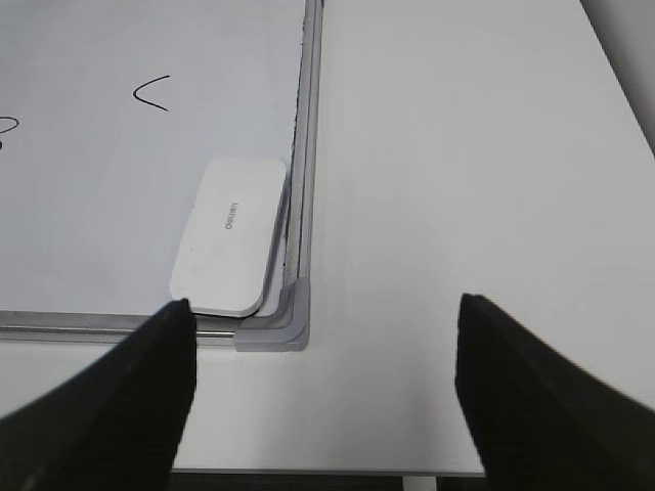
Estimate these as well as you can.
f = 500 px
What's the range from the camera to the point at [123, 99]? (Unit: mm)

466 mm

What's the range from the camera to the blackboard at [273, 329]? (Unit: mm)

331 mm

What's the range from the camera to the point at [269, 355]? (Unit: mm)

337 mm

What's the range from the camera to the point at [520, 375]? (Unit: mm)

85 mm

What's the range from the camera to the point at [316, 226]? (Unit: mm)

398 mm

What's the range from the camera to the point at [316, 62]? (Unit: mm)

506 mm

